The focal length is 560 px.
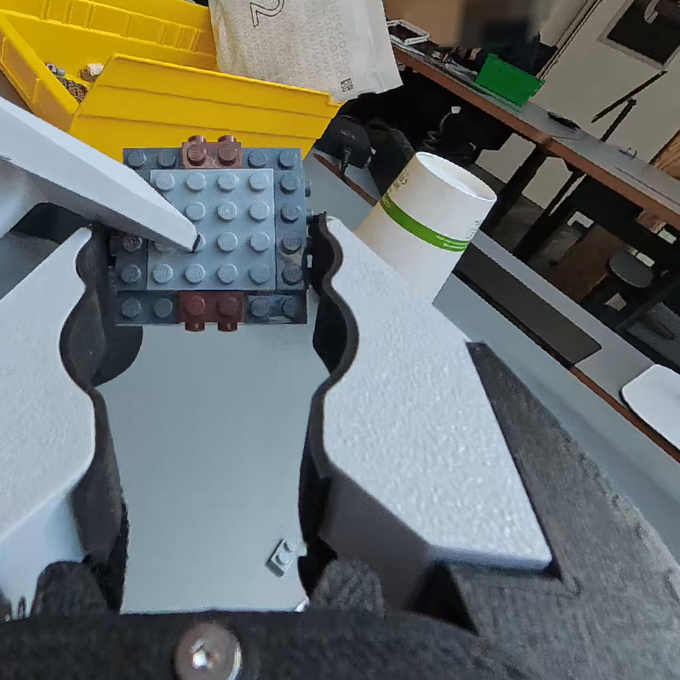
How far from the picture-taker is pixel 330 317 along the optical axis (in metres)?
0.10

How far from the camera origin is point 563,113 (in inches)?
176.02

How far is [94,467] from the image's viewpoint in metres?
0.07

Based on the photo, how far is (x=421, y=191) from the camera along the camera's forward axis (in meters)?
0.38

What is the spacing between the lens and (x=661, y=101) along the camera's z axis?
4.19 m

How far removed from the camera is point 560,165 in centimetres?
440.4

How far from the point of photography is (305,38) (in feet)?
1.68

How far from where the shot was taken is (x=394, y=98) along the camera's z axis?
205.7 centimetres

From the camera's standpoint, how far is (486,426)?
86 mm

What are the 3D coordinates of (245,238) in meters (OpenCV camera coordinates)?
(-0.025, -0.027, 0.135)
